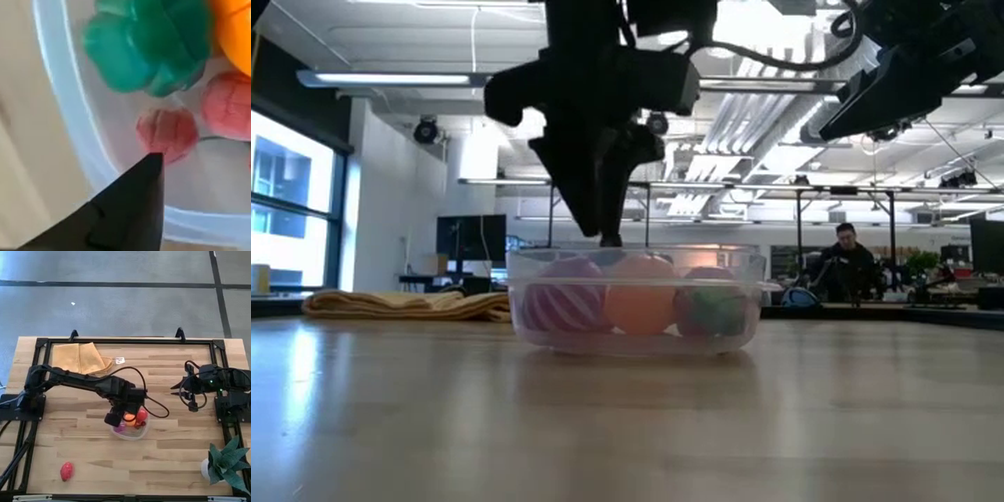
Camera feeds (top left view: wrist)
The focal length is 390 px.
Give me the depth of the green pepper at pixel (150, 35).
A) 7.1 centimetres
B) 4.3 centimetres
C) 19.7 centimetres
D) 11.8 centimetres
D) 11.8 centimetres
Quick sanity check: pixel (246, 126) more than 20 centimetres out from the camera?
A) No
B) Yes
A) No
Pixel (240, 94) or pixel (238, 228): which one is nearer the camera?
A) pixel (240, 94)
B) pixel (238, 228)
A) pixel (240, 94)
Estimate depth: pixel (232, 13).
A) 7.1 centimetres
B) 12.2 centimetres
B) 12.2 centimetres
camera to pixel (131, 214) distance pls
A) 4.2 centimetres
B) 12.0 centimetres
C) 7.1 centimetres
C) 7.1 centimetres
How far into the scene is pixel (214, 219), counting from the camera?
A) 6.1 centimetres
B) 19.5 centimetres
C) 34.8 centimetres
D) 11.0 centimetres
B) 19.5 centimetres
How far would I have to move to get from pixel (240, 94) to the green pepper at pixel (150, 35) in a straight line?
A) 0.9 centimetres
B) 1.6 centimetres
C) 2.8 centimetres
D) 4.8 centimetres
D) 4.8 centimetres
